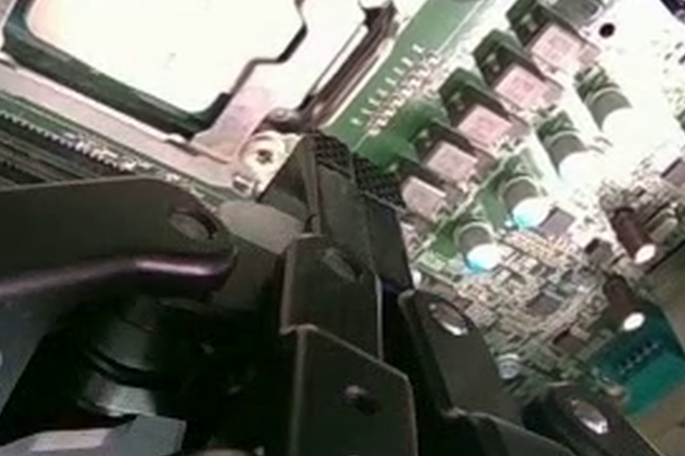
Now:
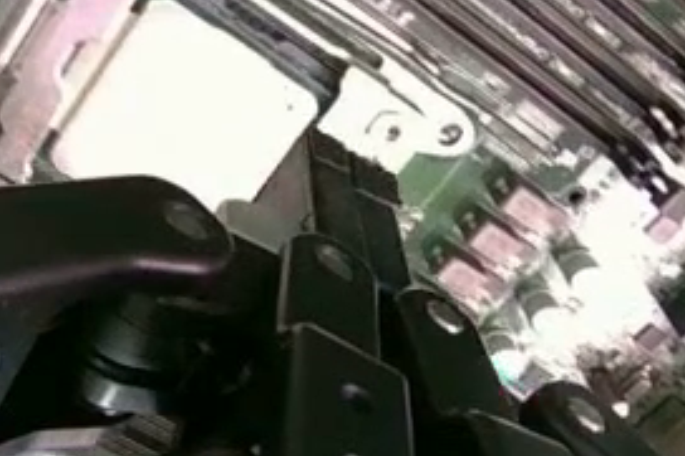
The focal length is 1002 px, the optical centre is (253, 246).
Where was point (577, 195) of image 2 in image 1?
[609, 27]
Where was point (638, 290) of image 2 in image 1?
[669, 126]
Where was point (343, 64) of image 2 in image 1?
out of view
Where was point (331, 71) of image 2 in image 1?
out of view
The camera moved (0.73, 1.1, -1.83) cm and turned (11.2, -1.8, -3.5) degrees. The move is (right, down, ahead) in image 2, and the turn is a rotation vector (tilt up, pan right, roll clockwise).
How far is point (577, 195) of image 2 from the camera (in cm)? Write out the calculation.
In image 1: (609, 27)
Lens distortion: small
Without the rotation = (609, 27) rotated by (-11.2, 1.8, 3.5) degrees = (644, 247)
Shift in x = 644 - 577 = 67 px
Pixels from centre = 644 - 253 = 391 px
Depth = (focal length * move right - pixels from centre * move ahead) / shift = (1002 * 0.73 - 391 * (-1.83)) / 67 = (731.46 - (-715.53)) / 67 = 1446.99 / 67 = 21.6 cm
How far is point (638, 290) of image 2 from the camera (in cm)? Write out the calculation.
In image 1: (669, 126)
Lens distortion: small
Without the rotation = (669, 126) rotated by (-11.2, 1.8, 3.5) degrees = (706, 349)
Shift in x = 706 - 638 = 68 px
Pixels from centre = 706 - 253 = 453 px
Depth = (focal length * move right - pixels from centre * move ahead) / shift = (1002 * 0.73 - 453 * (-1.83)) / 68 = (731.46 - (-828.99)) / 68 = 1560.45 / 68 = 22.9 cm
